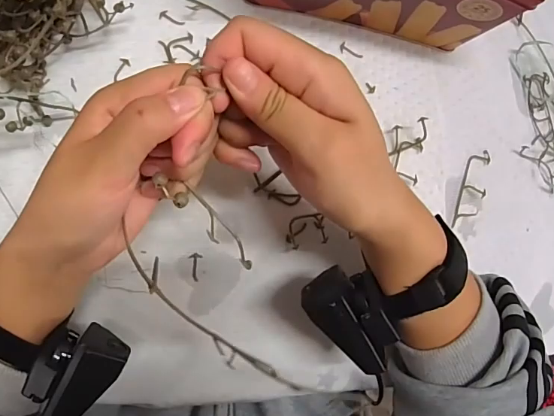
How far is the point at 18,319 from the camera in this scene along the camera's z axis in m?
0.208

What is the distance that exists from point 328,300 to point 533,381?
0.161 meters

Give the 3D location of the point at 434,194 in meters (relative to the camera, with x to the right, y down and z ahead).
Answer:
(0.126, -0.012, 0.353)

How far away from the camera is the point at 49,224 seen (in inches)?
7.32

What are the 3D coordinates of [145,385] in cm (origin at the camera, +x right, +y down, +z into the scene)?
(-9.1, 13.0, 30.9)

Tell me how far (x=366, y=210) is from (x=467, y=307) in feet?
0.371

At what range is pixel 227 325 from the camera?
0.315 m

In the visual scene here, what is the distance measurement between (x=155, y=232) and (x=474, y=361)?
0.765 feet

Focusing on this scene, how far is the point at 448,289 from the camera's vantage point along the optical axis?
25.1cm

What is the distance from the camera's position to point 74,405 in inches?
8.56

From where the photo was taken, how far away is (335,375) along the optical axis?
342 millimetres

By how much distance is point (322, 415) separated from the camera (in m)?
0.411

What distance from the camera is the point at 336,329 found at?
0.265 meters

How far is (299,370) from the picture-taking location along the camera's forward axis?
33.1cm

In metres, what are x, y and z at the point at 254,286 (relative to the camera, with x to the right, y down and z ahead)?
(-0.015, 0.054, 0.321)
